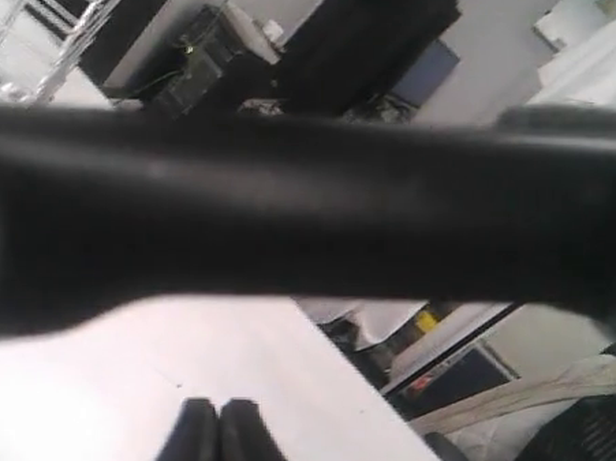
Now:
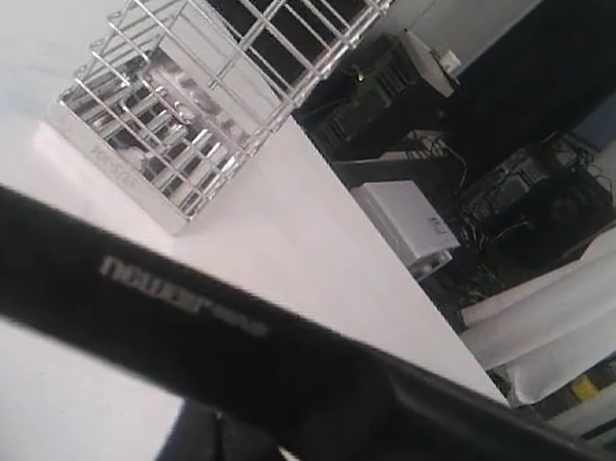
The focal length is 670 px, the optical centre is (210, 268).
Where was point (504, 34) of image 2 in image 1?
[321, 1]
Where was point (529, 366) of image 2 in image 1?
[373, 308]
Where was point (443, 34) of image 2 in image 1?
[263, 4]
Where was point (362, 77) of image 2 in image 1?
[191, 48]
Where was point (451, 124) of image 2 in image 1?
[285, 92]
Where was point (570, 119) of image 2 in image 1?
[387, 78]
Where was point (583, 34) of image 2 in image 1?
out of view
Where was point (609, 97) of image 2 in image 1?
[419, 55]
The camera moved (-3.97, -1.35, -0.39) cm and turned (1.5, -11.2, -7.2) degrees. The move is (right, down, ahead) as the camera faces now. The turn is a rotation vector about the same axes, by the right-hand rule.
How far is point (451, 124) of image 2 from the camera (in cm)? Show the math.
Match in image 1: (285, 92)
Lens distortion: small
Corrected for the turn = (285, 92) rotated by (-1.5, 11.2, 7.2) degrees = (443, 123)
Parallax in x = 443 - 451 = -8 px, too small to triangulate
Depth: about 350.9 cm
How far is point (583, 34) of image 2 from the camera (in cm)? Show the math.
Match in image 1: out of view, so can't triangulate
Depth: about 316.2 cm
